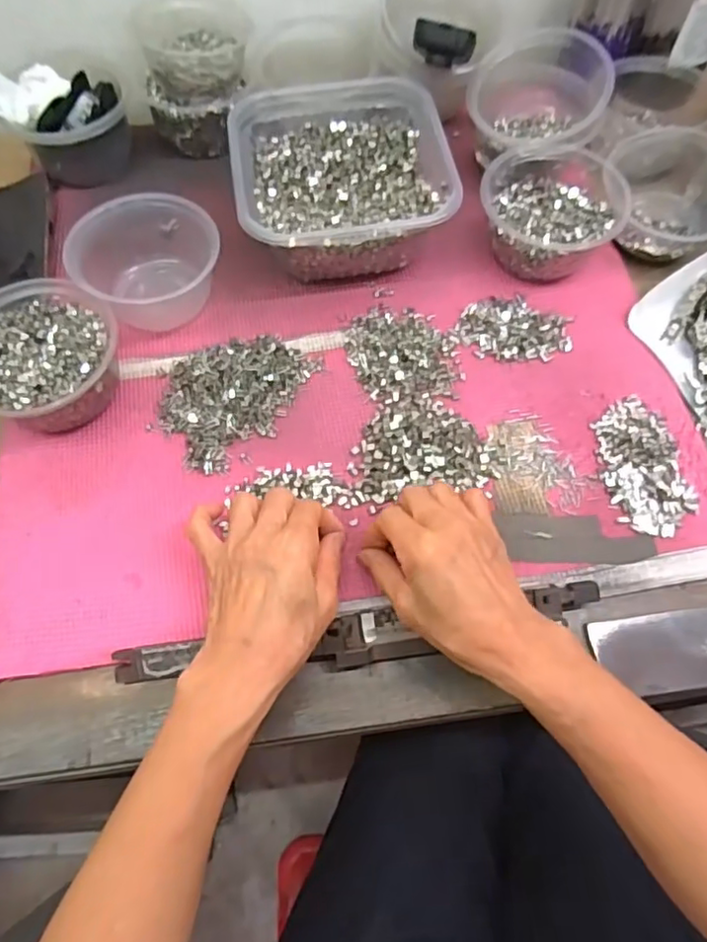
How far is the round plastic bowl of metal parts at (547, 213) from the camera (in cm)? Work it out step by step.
Endpoints: (481, 201), (631, 201)
Actual size ≈ 12.8 cm
Size in the image = 631 − 481 = 150 px
Focal length ≈ 600 px
Distance from the camera = focal length × actual size ÷ size in the image = 600 × 12.8 ÷ 150 = 51.2 cm
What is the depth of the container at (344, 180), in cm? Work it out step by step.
Endpoints: (231, 179), (461, 180)
Actual size ≈ 19.8 cm
Size in the image = √((461 − 231)² + (180 − 179)²) = 230 px
Distance from the camera = focal length × actual size ÷ size in the image = 600 × 19.8 ÷ 230 = 51.7 cm
